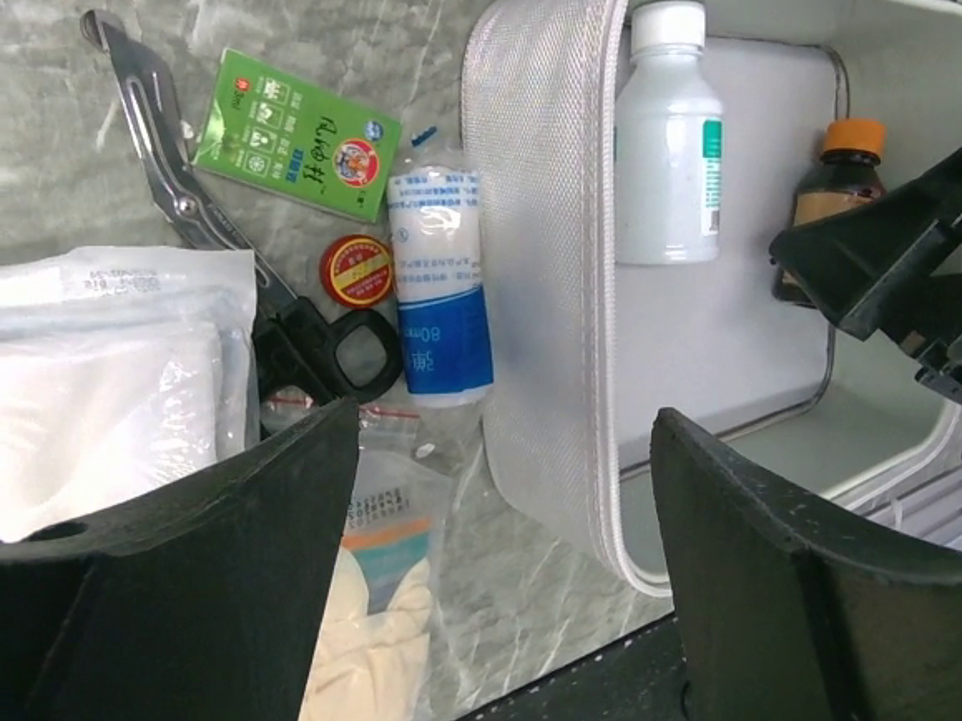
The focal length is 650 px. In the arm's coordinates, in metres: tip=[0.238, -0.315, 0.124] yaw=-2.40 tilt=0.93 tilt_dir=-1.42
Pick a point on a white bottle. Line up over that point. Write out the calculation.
White bottle: pixel (670, 112)
Going straight down, the gripper lands at: (339, 353)
Offset right in the picture ≈ 0.113 m
Offset up in the picture ≈ 0.089 m
Picture right, in the arm's axes = (cos(yaw), sin(yaw)) = (cos(-2.40), sin(-2.40)) = (-0.737, -0.675)
Picture up, in the arm's axes = (-sin(yaw), cos(yaw)) = (0.675, -0.737)
Move = offset right × picture right + offset up × picture up = 0.113 × (-0.737, -0.675) + 0.089 × (0.675, -0.737) = (-0.023, -0.142) m
Target = tip + move = (0.238, -0.315) + (-0.023, -0.142) = (0.215, -0.457) m
Length of the move = √((-0.023)² + (-0.142)²) = 0.144 m
Already lined up (within 0.02 m)? 0.144 ≥ 0.02, so no
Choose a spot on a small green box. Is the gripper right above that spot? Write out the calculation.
Small green box: pixel (286, 137)
Going straight down, the gripper lands at: (339, 353)
Offset right in the picture ≈ -0.020 m
Offset up in the picture ≈ 0.071 m
Picture right, in the arm's axes = (cos(yaw), sin(yaw)) = (cos(-2.40), sin(-2.40)) = (-0.737, -0.675)
Picture up, in the arm's axes = (-sin(yaw), cos(yaw)) = (0.675, -0.737)
Move = offset right × picture right + offset up × picture up = -0.020 × (-0.737, -0.675) + 0.071 × (0.675, -0.737) = (0.063, -0.039) m
Target = tip + move = (0.238, -0.315) + (0.063, -0.039) = (0.301, -0.354) m
Length of the move = √(0.063² + (-0.039)²) = 0.074 m
Lined up (within 0.02 m)? 0.074 ≥ 0.02, so no
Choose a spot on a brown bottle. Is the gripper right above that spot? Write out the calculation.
Brown bottle: pixel (843, 183)
Going straight down, the gripper lands at: (339, 353)
Offset right in the picture ≈ 0.252 m
Offset up in the picture ≈ 0.072 m
Picture right, in the arm's axes = (cos(yaw), sin(yaw)) = (cos(-2.40), sin(-2.40)) = (-0.737, -0.675)
Picture up, in the arm's axes = (-sin(yaw), cos(yaw)) = (0.675, -0.737)
Move = offset right × picture right + offset up × picture up = 0.252 × (-0.737, -0.675) + 0.072 × (0.675, -0.737) = (-0.137, -0.223) m
Target = tip + move = (0.238, -0.315) + (-0.137, -0.223) = (0.101, -0.538) m
Length of the move = √((-0.137)² + (-0.223)²) = 0.262 m
Lined up (within 0.02 m)? 0.262 ≥ 0.02, so no
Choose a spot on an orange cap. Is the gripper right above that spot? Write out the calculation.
Orange cap: pixel (848, 133)
Going straight down, the gripper lands at: (339, 353)
Offset right in the picture ≈ 0.259 m
Offset up in the picture ≈ 0.098 m
Picture right, in the arm's axes = (cos(yaw), sin(yaw)) = (cos(-2.40), sin(-2.40)) = (-0.737, -0.675)
Picture up, in the arm's axes = (-sin(yaw), cos(yaw)) = (0.675, -0.737)
Move = offset right × picture right + offset up × picture up = 0.259 × (-0.737, -0.675) + 0.098 × (0.675, -0.737) = (-0.125, -0.247) m
Target = tip + move = (0.238, -0.315) + (-0.125, -0.247) = (0.113, -0.562) m
Length of the move = √((-0.125)² + (-0.247)²) = 0.277 m
Lined up (within 0.02 m)? 0.277 ≥ 0.02, so no
